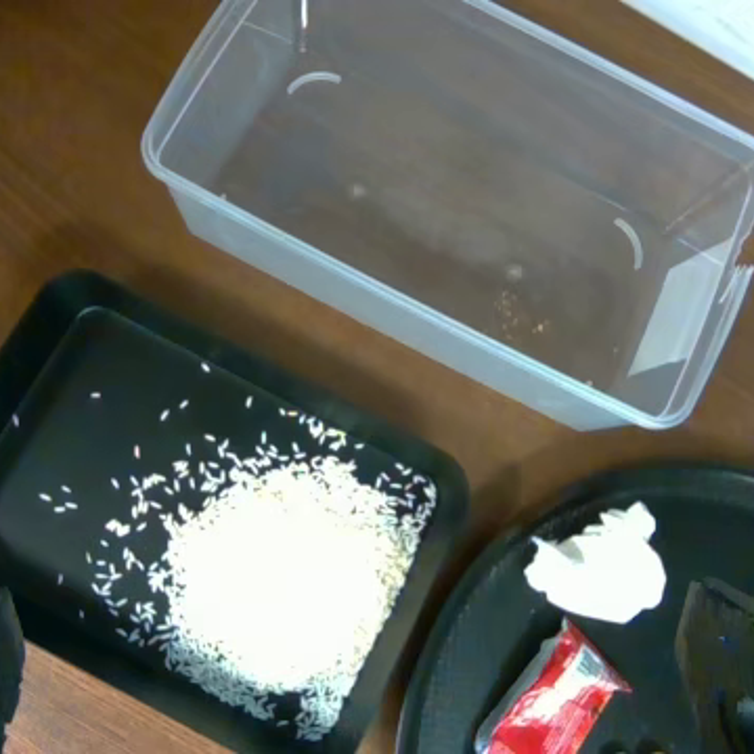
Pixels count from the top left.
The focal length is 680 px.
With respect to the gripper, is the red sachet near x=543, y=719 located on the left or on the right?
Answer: right
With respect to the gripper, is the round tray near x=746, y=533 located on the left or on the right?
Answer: right
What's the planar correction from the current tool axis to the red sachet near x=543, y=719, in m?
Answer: right by 0.106 m, down by 0.270 m
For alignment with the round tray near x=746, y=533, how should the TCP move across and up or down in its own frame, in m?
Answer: right by 0.249 m, down by 0.206 m
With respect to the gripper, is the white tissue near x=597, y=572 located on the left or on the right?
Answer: right
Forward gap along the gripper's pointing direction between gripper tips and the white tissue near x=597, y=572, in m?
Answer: 0.223 m
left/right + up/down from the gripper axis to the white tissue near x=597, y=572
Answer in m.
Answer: right by 0.135 m, down by 0.192 m
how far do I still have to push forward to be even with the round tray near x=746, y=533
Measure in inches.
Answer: 10.8 in
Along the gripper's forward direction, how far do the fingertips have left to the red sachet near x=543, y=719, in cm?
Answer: 18.9 cm
